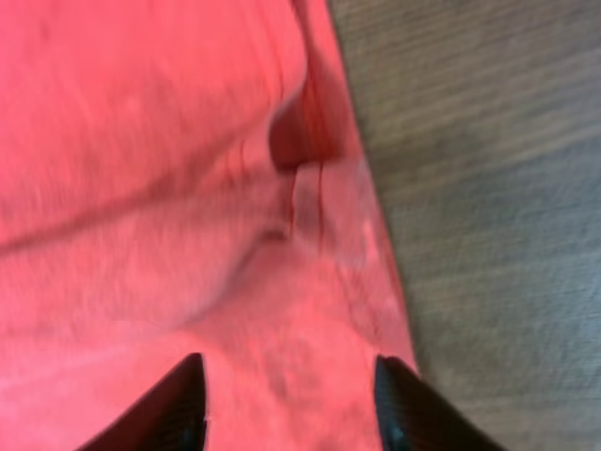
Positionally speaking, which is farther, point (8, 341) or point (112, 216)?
point (8, 341)

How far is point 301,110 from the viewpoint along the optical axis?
0.398ft

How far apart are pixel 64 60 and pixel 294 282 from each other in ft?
0.349

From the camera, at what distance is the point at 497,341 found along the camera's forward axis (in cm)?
12.5

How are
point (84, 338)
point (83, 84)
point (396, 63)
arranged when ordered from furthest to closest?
point (84, 338) → point (83, 84) → point (396, 63)

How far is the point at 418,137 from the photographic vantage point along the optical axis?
4.59 inches

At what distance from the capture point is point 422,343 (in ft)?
0.429

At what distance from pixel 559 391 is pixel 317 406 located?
7.8cm

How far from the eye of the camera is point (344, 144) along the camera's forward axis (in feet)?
0.397

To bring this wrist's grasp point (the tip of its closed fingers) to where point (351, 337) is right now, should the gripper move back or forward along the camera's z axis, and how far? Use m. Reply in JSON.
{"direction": "forward", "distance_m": 0.040}

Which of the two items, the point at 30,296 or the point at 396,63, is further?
the point at 30,296

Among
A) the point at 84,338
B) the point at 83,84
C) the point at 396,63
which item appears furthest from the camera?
the point at 84,338

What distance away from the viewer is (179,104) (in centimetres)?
12.9

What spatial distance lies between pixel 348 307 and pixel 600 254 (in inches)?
2.91

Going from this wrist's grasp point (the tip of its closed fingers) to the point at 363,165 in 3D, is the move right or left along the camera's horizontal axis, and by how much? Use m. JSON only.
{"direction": "right", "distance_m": 0.019}

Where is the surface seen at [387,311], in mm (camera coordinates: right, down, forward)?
(28, 27, 130)

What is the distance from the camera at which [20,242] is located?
155 millimetres

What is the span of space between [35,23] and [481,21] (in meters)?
0.139

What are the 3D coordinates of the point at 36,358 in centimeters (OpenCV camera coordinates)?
(-10.9, 5.5, 16.7)

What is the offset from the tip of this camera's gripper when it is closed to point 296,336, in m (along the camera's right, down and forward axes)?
(-0.001, 0.003, 0.045)

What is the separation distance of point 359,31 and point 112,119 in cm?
8.5

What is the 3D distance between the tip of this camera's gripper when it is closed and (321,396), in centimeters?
5.5

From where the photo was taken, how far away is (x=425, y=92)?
11.3cm

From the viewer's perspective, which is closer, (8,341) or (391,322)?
(391,322)

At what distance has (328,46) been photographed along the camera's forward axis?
11.5 cm

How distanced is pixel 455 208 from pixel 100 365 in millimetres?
145

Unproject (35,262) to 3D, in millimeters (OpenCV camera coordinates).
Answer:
(-102, 14, 155)
